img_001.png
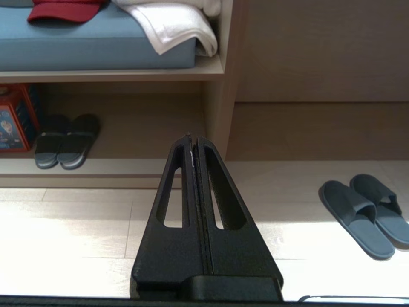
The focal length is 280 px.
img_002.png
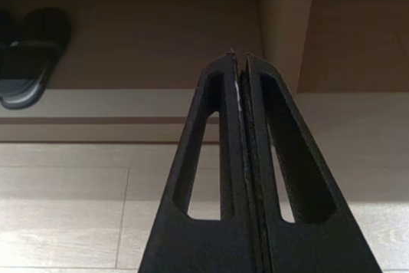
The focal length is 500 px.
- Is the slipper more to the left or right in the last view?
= left
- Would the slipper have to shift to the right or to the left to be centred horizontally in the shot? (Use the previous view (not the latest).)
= left
